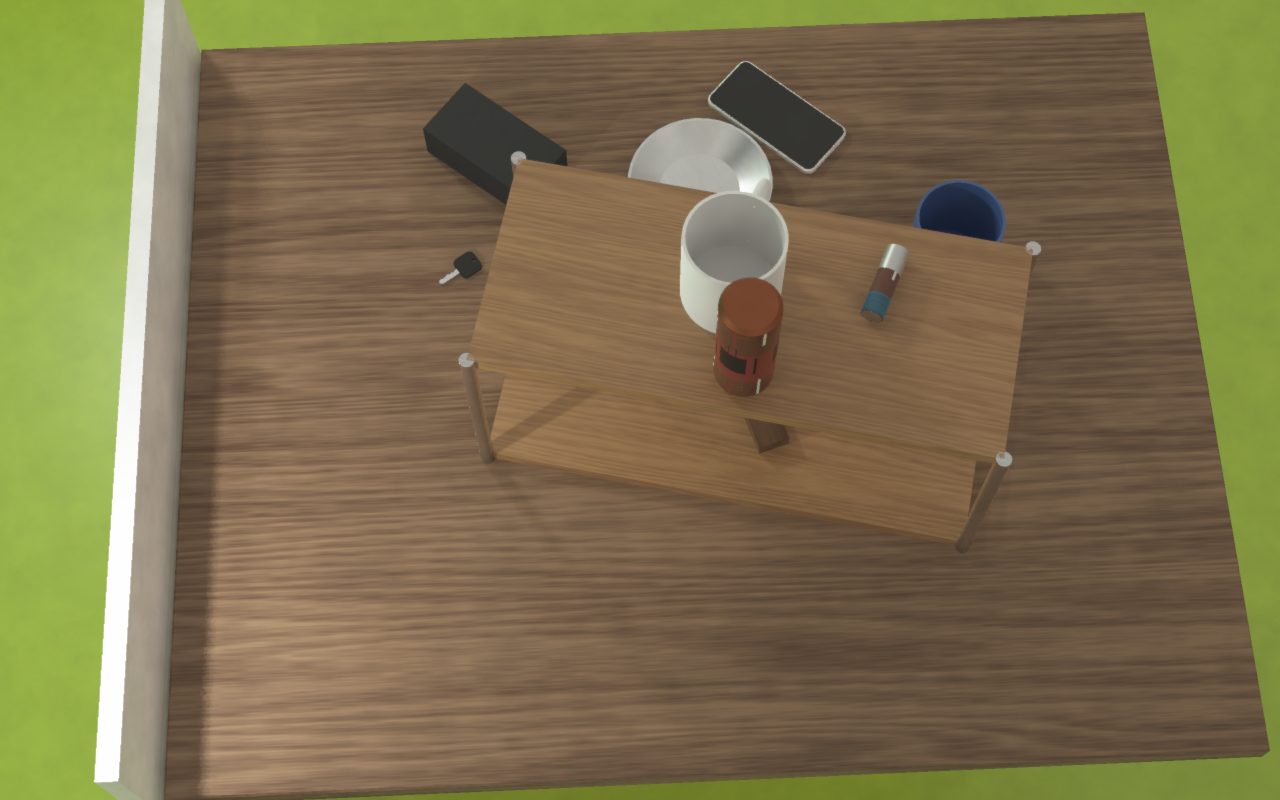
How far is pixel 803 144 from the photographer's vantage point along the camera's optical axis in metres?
2.034

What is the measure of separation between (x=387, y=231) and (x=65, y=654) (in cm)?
93.7

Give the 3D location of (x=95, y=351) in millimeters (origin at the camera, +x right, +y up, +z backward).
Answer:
(-781, 70, -2768)

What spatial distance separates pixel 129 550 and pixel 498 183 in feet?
1.762

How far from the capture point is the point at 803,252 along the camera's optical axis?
1728 mm

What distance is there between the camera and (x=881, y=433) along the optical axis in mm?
1661

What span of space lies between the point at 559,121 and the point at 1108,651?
0.786 meters

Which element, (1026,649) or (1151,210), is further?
(1151,210)

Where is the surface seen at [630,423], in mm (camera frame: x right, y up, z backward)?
(-9, -23, -1907)

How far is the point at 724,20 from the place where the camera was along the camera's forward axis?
9.770ft

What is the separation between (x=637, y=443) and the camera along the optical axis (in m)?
1.899

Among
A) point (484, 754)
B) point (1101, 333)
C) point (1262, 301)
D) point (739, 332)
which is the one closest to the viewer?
point (739, 332)

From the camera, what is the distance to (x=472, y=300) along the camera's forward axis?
1976 millimetres

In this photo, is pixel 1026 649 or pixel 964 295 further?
pixel 1026 649

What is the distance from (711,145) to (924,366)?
45.7 centimetres

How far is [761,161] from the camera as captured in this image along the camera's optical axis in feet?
6.605

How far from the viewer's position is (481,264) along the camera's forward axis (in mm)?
1988
